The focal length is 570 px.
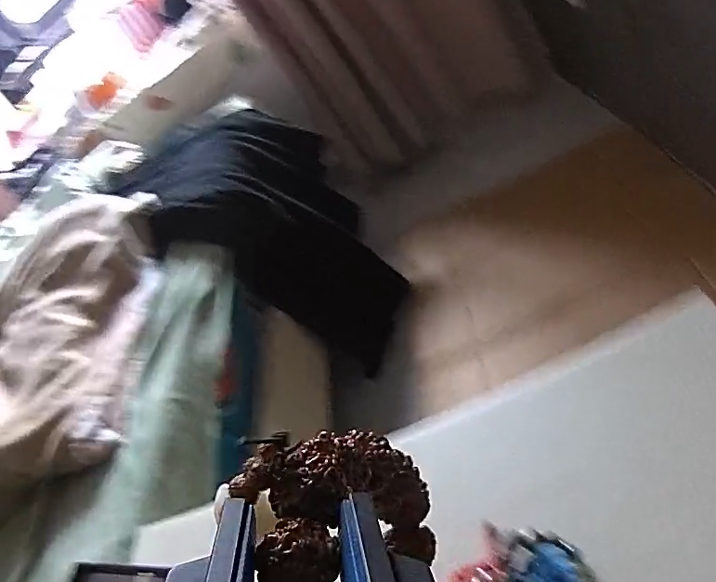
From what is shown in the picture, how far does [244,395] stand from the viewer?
0.735 meters

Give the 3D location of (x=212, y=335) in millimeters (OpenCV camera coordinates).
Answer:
(-180, 53, 693)

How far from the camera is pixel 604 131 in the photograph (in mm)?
1280

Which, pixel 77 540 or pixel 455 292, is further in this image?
pixel 455 292

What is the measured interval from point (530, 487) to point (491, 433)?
0.148 ft

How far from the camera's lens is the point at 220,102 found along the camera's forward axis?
162.6cm

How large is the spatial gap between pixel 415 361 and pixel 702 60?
29.24 inches

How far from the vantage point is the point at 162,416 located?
542 mm

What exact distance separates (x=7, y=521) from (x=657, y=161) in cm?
130.9

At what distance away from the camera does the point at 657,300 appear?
850 millimetres

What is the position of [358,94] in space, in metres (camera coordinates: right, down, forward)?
(0.009, -0.540, 1.509)

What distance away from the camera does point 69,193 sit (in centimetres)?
123.0

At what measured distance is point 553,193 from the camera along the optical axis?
3.974ft

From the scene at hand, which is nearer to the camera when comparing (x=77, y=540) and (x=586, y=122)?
(x=77, y=540)

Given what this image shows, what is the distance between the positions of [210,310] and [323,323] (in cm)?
32.6

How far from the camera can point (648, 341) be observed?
0.290m

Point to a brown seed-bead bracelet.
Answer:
(317,548)

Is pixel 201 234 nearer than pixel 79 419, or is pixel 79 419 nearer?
pixel 79 419
